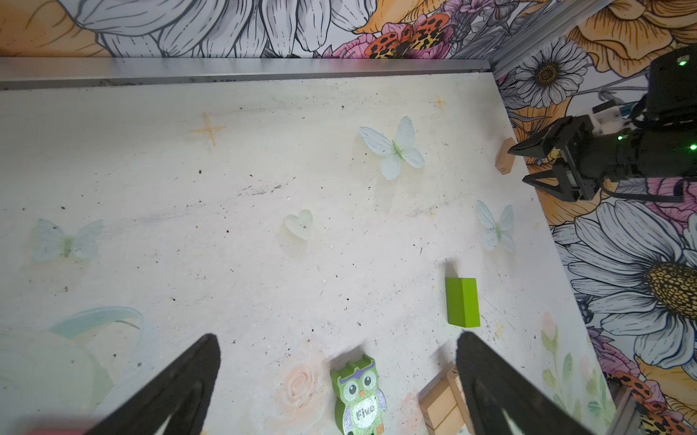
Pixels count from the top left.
1. What is the depth value of pixel 241,359? (in cm)
23.5 cm.
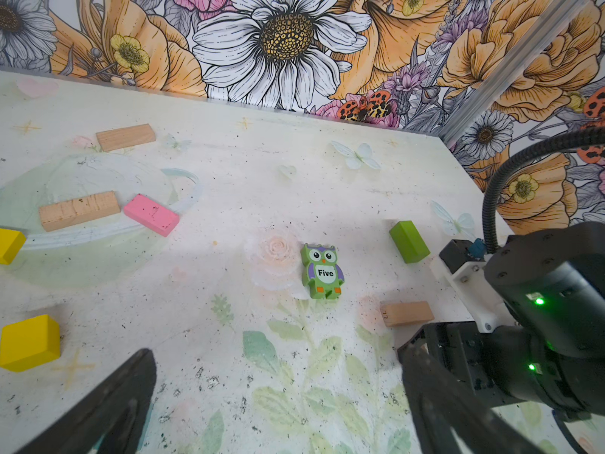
2. What is the depth value of pixel 109,299? (in cm)
25.6 cm.
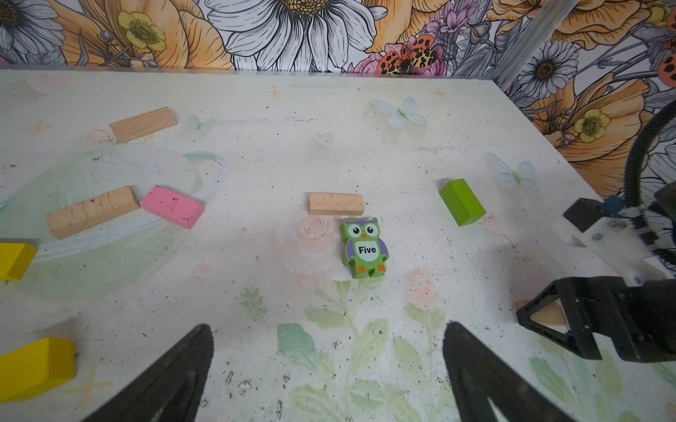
3. What is the depth value of pixel 598,145? (in cm)
51.4 cm.
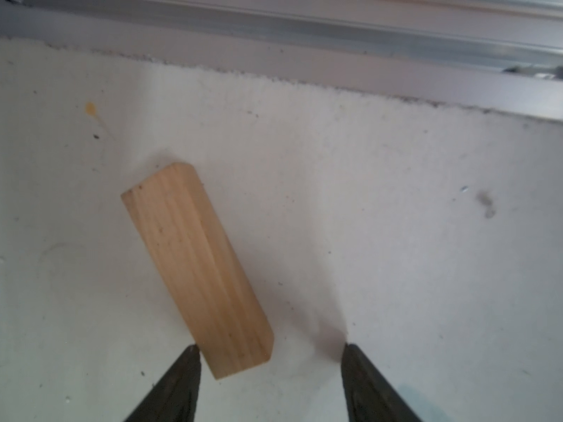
4. What is the depth value of pixel 153,196? (in cm)
8.3 cm.
